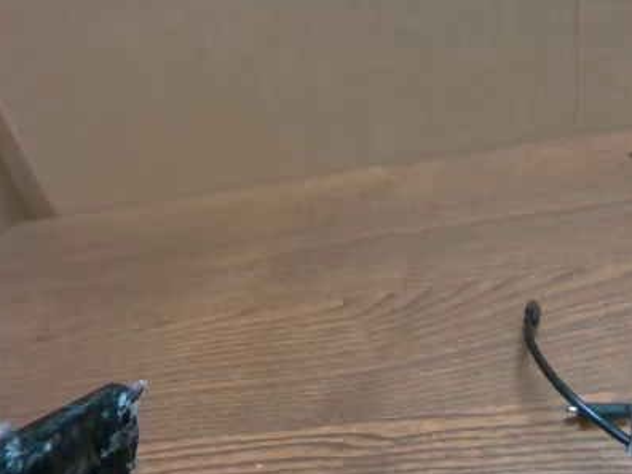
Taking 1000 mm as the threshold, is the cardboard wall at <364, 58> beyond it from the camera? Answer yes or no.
no

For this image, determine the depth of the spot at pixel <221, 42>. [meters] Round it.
The spot at pixel <221, 42> sits about 0.58 m away.

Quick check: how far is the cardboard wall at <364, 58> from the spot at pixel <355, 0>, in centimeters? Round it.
Just about 6 cm.

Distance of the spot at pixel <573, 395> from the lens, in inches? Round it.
Looks like 10 in.

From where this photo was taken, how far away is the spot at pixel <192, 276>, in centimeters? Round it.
Around 50 cm.

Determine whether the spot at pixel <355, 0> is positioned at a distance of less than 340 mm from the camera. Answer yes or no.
no

